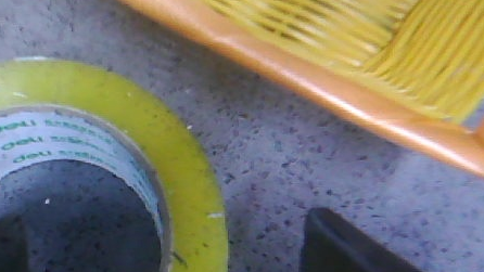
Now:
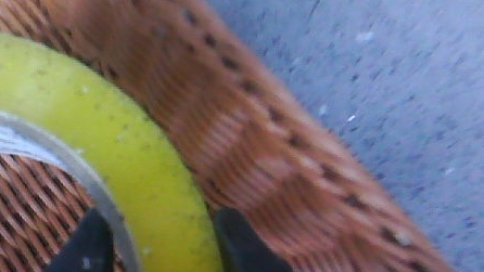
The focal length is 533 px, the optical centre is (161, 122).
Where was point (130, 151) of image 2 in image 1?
moved
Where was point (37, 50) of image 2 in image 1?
moved
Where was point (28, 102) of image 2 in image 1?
moved
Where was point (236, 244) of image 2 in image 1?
on the gripper
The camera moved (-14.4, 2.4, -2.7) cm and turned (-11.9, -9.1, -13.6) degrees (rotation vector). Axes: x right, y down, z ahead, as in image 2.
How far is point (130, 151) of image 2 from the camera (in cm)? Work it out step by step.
Same point in image 1: it moved, so can't triangulate
Depth by eye ≈ 9.5 cm
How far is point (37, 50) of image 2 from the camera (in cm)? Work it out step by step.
Same point in image 1: it moved, so can't triangulate
Depth by eye ≈ 9.8 cm
